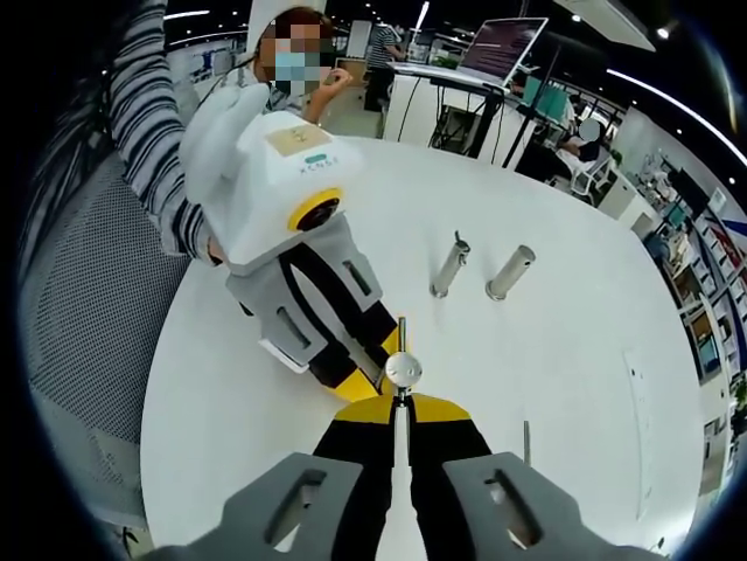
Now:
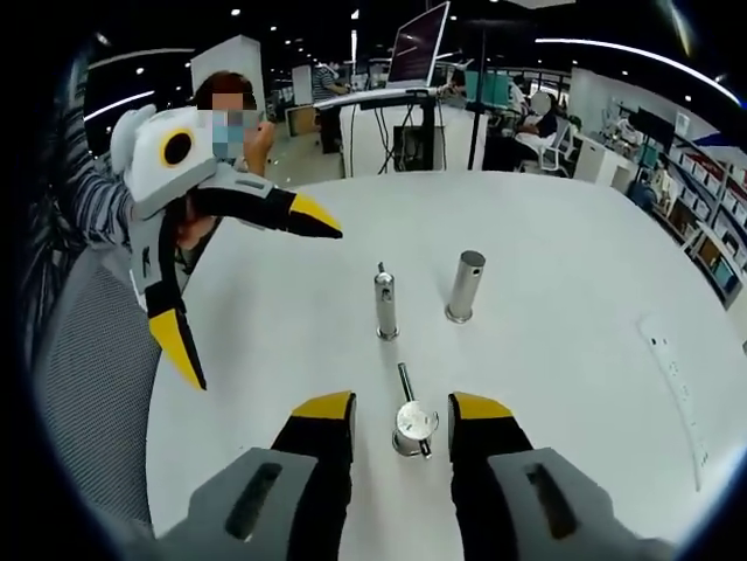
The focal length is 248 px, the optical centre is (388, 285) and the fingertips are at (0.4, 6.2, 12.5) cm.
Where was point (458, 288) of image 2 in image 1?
[506, 271]
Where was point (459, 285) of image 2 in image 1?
[508, 269]
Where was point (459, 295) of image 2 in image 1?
[504, 277]
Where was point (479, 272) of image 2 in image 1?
[529, 264]
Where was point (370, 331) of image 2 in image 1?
[423, 283]
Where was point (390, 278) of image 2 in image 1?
[467, 246]
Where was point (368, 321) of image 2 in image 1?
[421, 274]
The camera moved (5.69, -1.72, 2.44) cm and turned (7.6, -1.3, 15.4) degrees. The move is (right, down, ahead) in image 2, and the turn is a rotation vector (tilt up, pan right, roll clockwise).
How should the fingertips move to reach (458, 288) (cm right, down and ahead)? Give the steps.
Same point in image 1: (506, 271)
Lens distortion: too large to triangulate
Estimated depth ≈ 19.2 cm
Right of the camera = (x − centre x) × depth / focal length = (458 − 388) × 19.2 / 248 = 5.4 cm
Down from the camera = (y − centre y) × depth / focal length = (288 − 285) × 19.2 / 248 = 0.2 cm
From the fingertips = (right, down, depth) − fingertips = (5.4, 0.2, 19.2) − (0.4, 6.2, 12.5) = (5.0, -6.0, 6.7) cm
Between the fingers? no
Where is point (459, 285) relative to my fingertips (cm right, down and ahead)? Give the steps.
Same point in image 1: (508, 269)
Lens distortion: too large to triangulate
Estimated depth ≈ 18.9 cm
Right of the camera ≈ 5.6 cm
Down from the camera ≈ 0.0 cm
From the fingertips = (right, down, depth) − fingertips = (5.6, 0.0, 18.9) − (0.4, 6.2, 12.5) = (5.2, -6.2, 6.4) cm
Between the fingers? no
